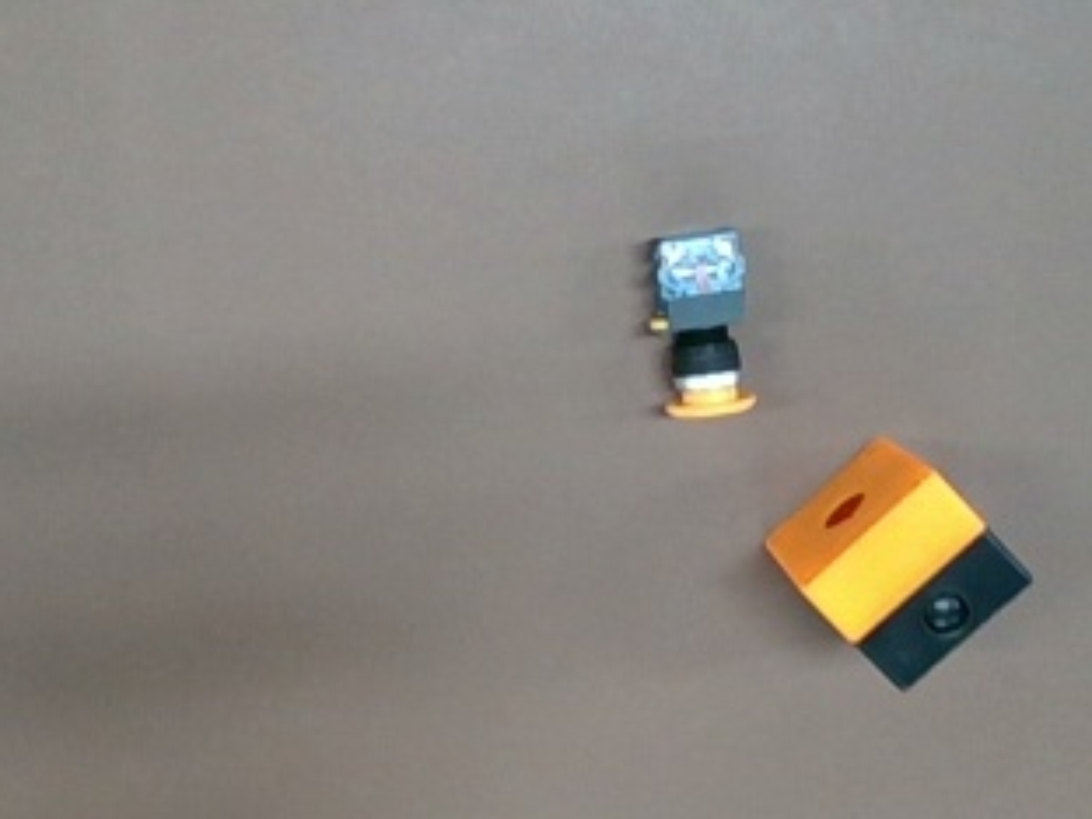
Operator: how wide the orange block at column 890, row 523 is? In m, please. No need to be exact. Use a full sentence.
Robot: The width of the orange block at column 890, row 523 is 0.07 m.
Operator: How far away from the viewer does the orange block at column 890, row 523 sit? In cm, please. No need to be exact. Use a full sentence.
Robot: Looking through the camera, the orange block at column 890, row 523 is about 54 cm away.
